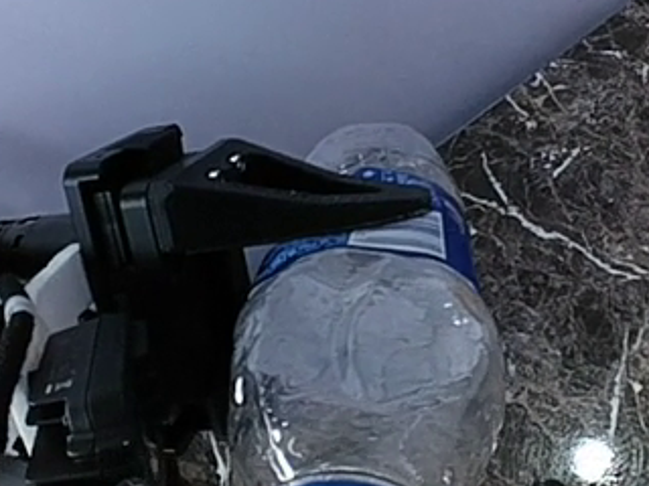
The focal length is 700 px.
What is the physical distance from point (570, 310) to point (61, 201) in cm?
47.8

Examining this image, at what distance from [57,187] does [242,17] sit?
24.4 cm

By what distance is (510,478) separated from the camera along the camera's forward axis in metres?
0.459

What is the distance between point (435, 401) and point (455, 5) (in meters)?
0.628

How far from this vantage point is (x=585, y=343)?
493mm

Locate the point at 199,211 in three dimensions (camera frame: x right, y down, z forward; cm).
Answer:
(-3.5, -0.8, 19.1)

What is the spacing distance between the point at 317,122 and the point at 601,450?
429 millimetres

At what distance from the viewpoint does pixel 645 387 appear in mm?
445

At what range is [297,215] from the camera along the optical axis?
0.622ft

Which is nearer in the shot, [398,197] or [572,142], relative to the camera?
[398,197]

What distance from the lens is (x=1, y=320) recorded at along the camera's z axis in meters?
0.216

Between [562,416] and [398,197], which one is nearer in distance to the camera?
[398,197]

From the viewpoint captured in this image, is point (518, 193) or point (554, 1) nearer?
point (518, 193)

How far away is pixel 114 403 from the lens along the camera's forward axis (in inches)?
5.09

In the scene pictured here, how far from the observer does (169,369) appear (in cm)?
20.6

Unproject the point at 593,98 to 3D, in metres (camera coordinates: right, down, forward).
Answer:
(0.266, -0.140, 0.643)

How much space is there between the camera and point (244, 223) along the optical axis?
19.1cm

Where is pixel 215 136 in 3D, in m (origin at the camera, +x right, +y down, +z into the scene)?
(-0.107, -0.103, 0.671)

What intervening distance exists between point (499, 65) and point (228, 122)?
0.315 metres

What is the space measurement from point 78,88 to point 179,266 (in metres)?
0.465

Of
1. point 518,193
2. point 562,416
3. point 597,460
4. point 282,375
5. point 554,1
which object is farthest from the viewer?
point 554,1

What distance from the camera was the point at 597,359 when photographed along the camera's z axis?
1.572ft

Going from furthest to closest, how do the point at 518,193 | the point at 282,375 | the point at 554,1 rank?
the point at 554,1 → the point at 518,193 → the point at 282,375
